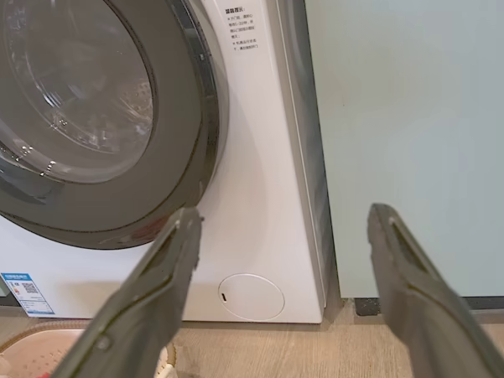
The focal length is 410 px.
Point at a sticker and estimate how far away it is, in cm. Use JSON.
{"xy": [237, 18], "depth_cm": 45.8}
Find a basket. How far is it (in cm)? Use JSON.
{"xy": [25, 358], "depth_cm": 59.6}
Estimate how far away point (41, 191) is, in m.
0.61
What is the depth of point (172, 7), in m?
0.43
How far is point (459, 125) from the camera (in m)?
0.49
